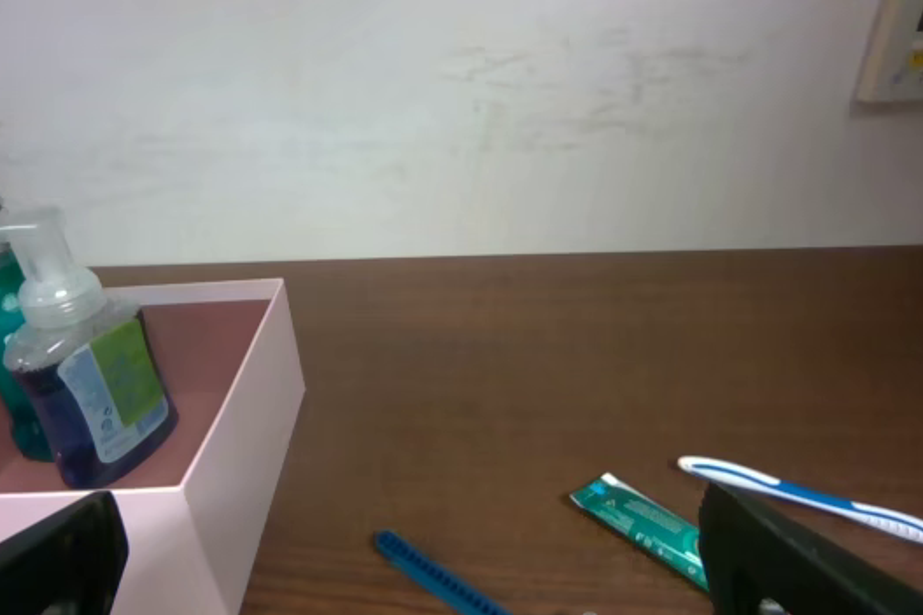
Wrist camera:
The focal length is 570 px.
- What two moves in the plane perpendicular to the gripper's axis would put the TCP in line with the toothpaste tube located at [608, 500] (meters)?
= right by 0.112; down by 0.144
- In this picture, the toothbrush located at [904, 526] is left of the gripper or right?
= right
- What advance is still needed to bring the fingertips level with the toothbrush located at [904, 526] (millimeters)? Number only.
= 137
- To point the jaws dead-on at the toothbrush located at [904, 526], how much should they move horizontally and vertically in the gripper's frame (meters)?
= right by 0.247; down by 0.137
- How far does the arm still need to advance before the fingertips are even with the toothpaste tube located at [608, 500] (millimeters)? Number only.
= 161
